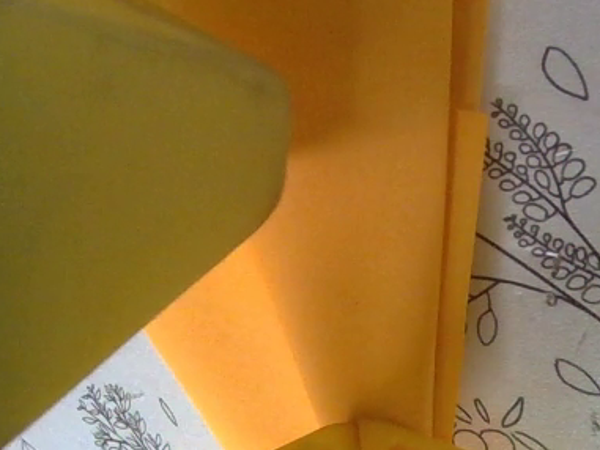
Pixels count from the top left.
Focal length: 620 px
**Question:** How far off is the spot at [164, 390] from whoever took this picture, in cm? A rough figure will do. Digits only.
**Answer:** 11

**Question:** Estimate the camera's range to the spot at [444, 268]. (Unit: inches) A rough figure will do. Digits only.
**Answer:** 3

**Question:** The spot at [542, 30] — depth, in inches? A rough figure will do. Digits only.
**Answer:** 3

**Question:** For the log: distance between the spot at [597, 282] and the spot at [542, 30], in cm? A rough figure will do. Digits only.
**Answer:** 3

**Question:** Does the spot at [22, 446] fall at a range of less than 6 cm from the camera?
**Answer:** No

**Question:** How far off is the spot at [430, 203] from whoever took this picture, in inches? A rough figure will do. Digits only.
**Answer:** 3

